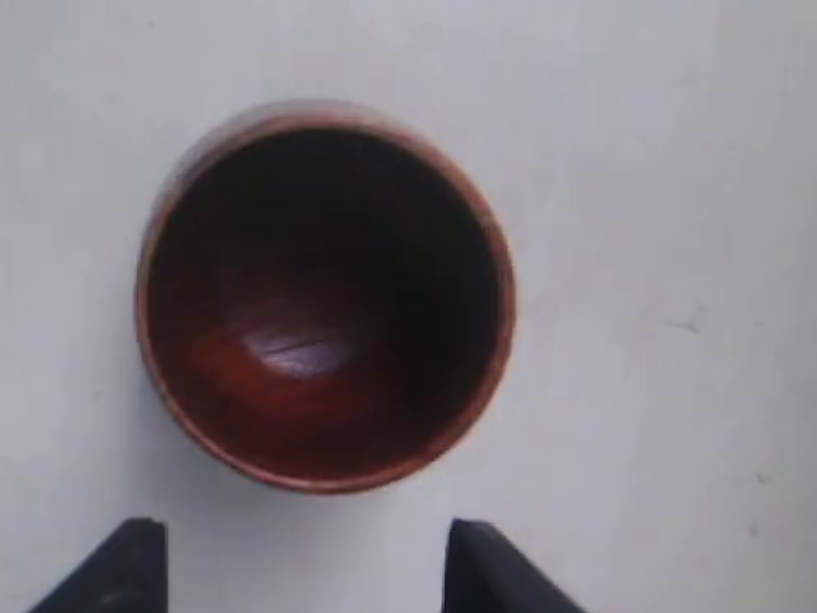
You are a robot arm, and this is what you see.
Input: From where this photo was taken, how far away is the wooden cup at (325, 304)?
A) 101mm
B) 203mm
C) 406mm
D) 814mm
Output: B) 203mm
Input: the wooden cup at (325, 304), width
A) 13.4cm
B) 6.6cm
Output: B) 6.6cm
